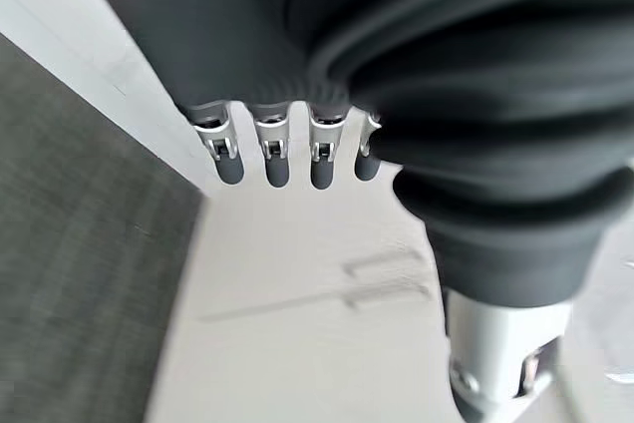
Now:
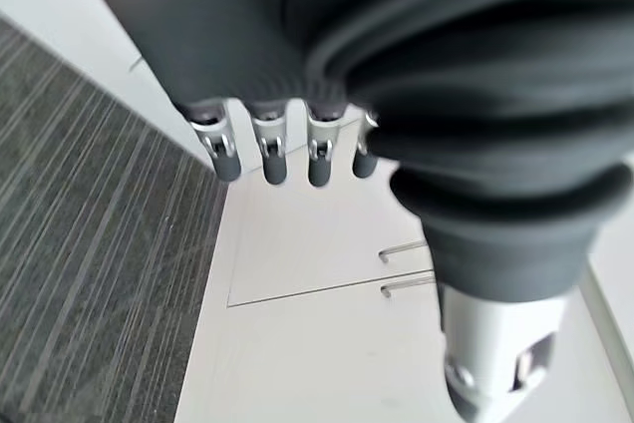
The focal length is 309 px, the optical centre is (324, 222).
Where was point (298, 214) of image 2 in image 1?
[276, 228]
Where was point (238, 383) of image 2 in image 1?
[208, 399]
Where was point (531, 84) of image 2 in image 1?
on the gripper
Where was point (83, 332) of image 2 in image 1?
[49, 343]
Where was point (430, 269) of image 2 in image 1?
[396, 283]
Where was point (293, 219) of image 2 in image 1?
[271, 233]
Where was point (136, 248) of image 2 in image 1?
[110, 260]
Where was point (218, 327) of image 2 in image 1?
[193, 341]
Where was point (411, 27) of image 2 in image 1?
on the gripper
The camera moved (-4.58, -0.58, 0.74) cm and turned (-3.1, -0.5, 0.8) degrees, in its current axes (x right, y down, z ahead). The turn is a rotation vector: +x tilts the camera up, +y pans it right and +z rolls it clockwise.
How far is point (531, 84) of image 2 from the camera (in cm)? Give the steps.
Match in image 1: it moves with the camera, so can't triangulate
Depth ≈ 4.5 cm
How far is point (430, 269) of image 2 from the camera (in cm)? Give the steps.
Match in image 1: (396, 283)
Lens distortion: small
Corrected for the turn = (396, 283) rotated by (3.1, 0.5, -0.8) degrees = (399, 265)
Shift in x = 399 - 430 = -31 px
Pixels from centre = 399 - 324 = 75 px
Depth = (focal length × move right - pixels from centre × move ahead) / shift = (309 × (-4.58) - 75 × 0.74) / (-31) = (-1415.22 - 55.5) / (-31) = -1470.72 / (-31) = 47.4 cm
